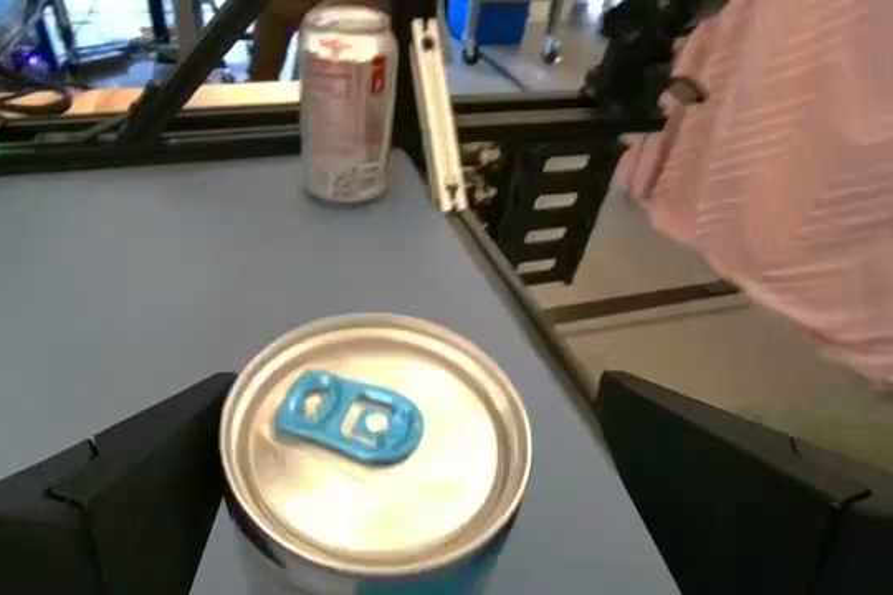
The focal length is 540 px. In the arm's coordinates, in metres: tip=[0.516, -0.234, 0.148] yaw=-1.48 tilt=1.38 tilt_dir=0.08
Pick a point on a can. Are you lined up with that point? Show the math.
Can: pixel (374, 443)
Where the gripper would land if it went straight down: (419, 396)
Offset right in the image ≈ -0.010 m
Offset up in the image ≈ -0.020 m
Image right, in the arm's axes = (cos(yaw), sin(yaw)) = (cos(-1.48), sin(-1.48)) = (0.091, -0.996)
Image up, in the arm's axes = (-sin(yaw), cos(yaw)) = (0.996, 0.091)
Move = offset right · image right + offset up · image up = -0.010 · (0.091, -0.996) + (-0.020) · (0.996, 0.091) = (-0.021, 0.008) m
New position = tip + move = (0.516, -0.234) + (-0.021, 0.008) = (0.495, -0.226) m
Length of the move = √((-0.021)² + 0.008²) = 0.022 m
Lined up (within 0.02 m)? 0.022 ≥ 0.02, so no
